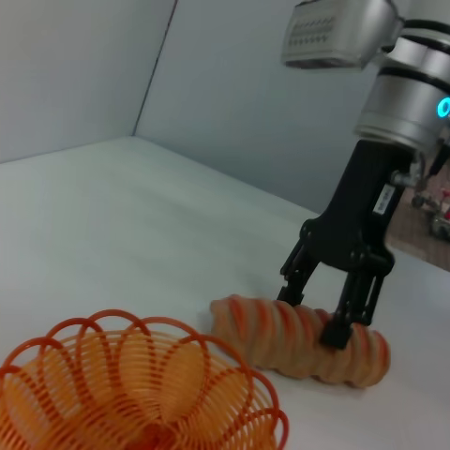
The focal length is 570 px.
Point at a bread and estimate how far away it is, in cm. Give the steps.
Location: (268, 327)
Edges: (212, 324), (390, 361)
Size in pixels = √((390 − 212)² + (361 − 324)²) = 182 px
Real size ≈ 13.0 cm
Depth = focal length × real size / size in pixels = 570 × 13.0 / 182 = 40.7 cm
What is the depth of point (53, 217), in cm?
53.0
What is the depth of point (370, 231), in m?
0.378
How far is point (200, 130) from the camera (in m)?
0.859
